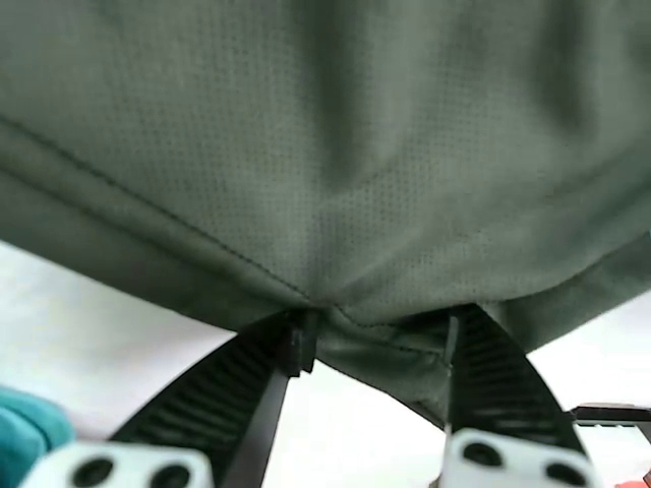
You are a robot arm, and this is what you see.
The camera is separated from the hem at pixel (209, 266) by 10.8 centimeters.
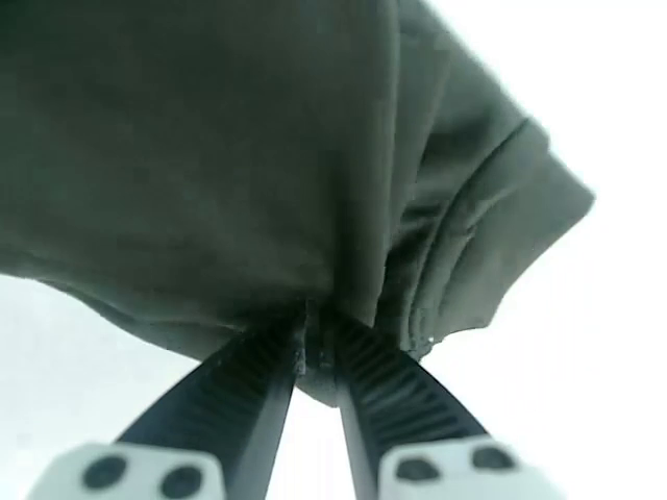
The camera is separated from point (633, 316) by 15.2 centimeters.
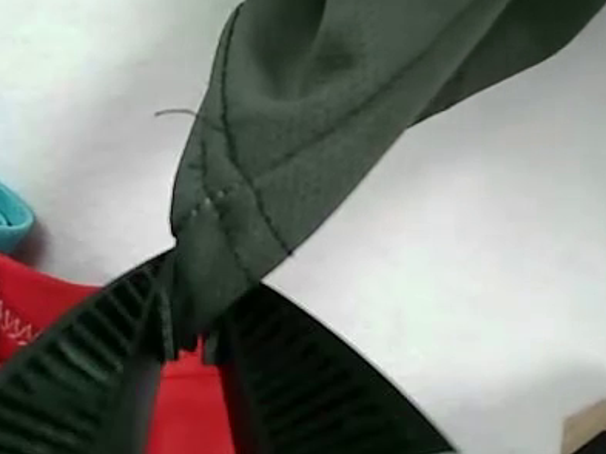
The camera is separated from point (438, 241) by 19.7 centimeters.
